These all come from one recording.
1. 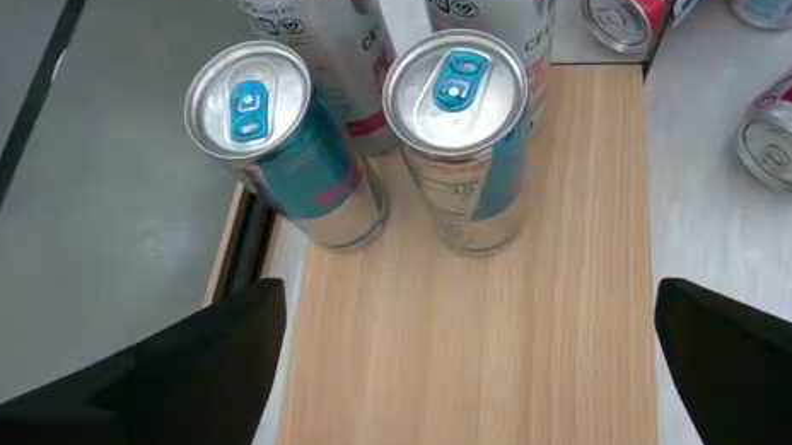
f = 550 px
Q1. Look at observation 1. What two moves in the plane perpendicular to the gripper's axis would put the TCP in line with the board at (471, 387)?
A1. Right by 0.7 in / down by 5.1 in

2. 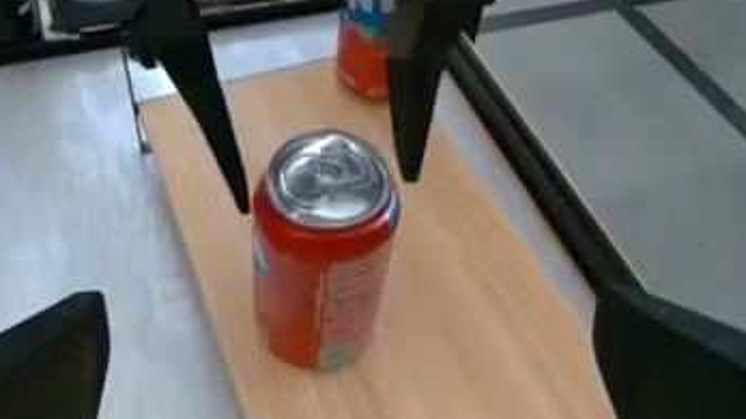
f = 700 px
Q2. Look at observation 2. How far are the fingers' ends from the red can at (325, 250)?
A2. ~7.0 in

